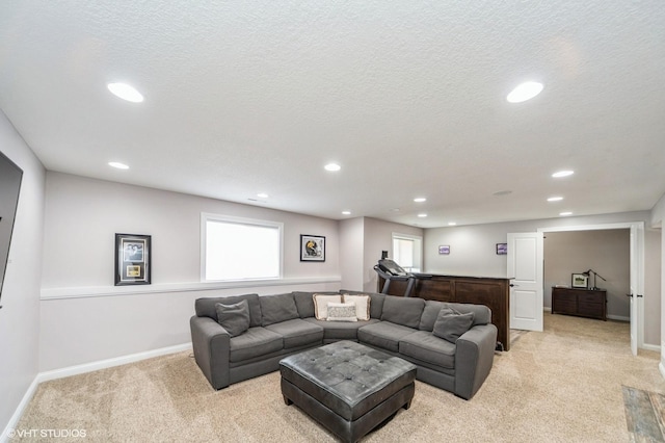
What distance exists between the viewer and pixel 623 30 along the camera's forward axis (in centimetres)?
110

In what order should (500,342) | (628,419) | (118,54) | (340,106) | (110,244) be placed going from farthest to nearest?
(500,342)
(110,244)
(628,419)
(340,106)
(118,54)

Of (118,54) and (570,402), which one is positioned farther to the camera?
(570,402)

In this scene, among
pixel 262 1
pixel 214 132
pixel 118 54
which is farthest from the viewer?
pixel 214 132

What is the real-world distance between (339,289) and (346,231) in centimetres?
137

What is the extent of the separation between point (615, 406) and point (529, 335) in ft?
9.16

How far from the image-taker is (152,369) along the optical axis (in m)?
3.45

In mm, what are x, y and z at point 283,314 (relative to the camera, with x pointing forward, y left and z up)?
(4320, 761, -1434)

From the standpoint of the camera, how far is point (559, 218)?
19.5 feet

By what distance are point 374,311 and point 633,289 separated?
13.9 ft

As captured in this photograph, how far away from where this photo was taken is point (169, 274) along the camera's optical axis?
4.18 m

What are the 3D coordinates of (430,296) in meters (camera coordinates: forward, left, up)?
(5.25, -1.84, -1.41)

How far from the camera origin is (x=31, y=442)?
215cm

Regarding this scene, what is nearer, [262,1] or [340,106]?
[262,1]

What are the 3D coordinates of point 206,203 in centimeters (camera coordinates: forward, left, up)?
(462, 208, 30)

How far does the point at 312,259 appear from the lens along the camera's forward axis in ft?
20.1

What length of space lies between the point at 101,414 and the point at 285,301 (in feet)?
7.93

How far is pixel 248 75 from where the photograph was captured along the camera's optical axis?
1456mm

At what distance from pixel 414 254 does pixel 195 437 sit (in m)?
7.04

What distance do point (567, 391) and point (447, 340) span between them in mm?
1328

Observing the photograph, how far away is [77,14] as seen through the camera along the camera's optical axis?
3.58 feet

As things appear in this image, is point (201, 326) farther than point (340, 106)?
Yes

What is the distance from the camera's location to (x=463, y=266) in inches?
297
